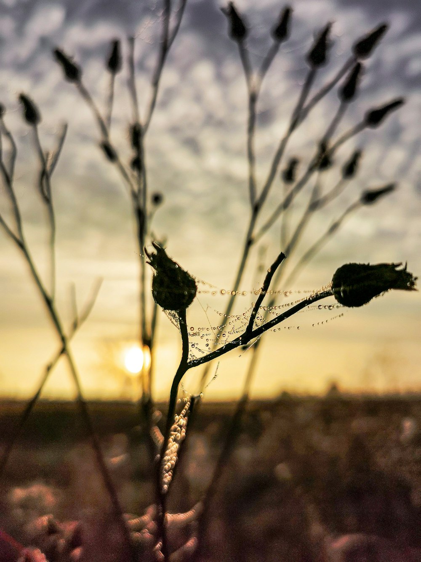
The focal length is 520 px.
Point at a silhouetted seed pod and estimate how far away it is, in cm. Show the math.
Location: (170, 281)
Edge pixels: (152, 242), (184, 309)
Size in pixels = sqrt((184 - 152)**2 + (309 - 242)**2) = 74 px
Actual size ~ 1.5 cm
Distance = focal length * actual size / size in pixels = 520 * 1.5 / 74 = 10.5 cm
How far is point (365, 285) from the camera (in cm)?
11.1
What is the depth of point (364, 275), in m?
0.112
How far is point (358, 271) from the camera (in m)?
0.114
